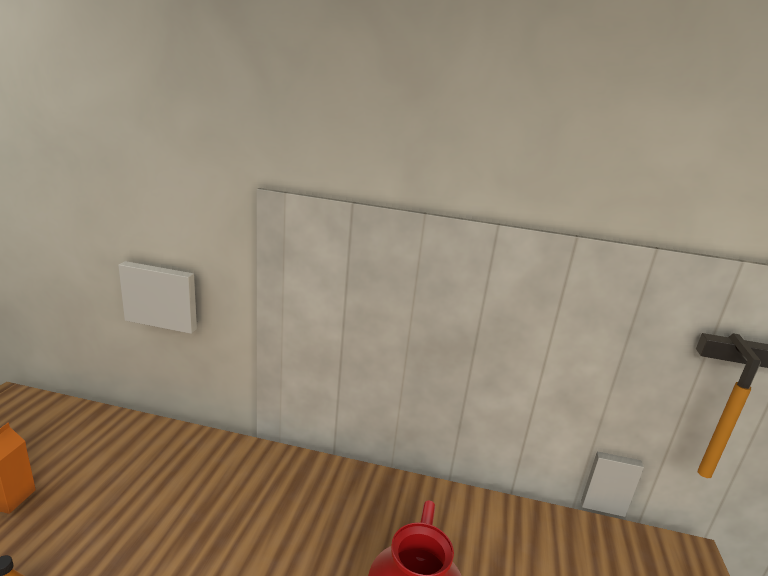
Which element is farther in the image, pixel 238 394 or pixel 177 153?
pixel 238 394

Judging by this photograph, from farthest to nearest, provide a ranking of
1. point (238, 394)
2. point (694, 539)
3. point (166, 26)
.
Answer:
point (238, 394), point (694, 539), point (166, 26)

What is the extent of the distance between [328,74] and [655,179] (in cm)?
86.4

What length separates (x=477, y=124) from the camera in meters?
1.340

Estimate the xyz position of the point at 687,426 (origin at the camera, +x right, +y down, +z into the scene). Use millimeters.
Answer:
(868, 396, 1512)

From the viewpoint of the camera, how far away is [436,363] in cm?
160.0

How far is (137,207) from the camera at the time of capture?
1633 mm

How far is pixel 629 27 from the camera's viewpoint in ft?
3.923

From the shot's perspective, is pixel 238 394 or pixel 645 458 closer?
pixel 645 458

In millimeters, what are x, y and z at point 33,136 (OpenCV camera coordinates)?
(-1069, -462, 1612)

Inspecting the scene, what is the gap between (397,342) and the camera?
5.248 ft

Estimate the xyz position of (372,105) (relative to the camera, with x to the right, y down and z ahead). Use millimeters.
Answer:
(-30, -475, 1375)

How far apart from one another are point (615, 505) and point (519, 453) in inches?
12.80

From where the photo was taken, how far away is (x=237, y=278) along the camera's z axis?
1.658m

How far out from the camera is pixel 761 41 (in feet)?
3.793

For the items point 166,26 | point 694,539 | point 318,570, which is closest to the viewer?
point 318,570

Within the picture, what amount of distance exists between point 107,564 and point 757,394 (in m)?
1.729

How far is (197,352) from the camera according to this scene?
1.802 meters

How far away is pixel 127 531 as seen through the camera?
53.64 inches

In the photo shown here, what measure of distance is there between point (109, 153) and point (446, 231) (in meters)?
1.033

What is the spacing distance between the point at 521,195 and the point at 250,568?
116.3cm

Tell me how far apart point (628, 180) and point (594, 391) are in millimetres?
605
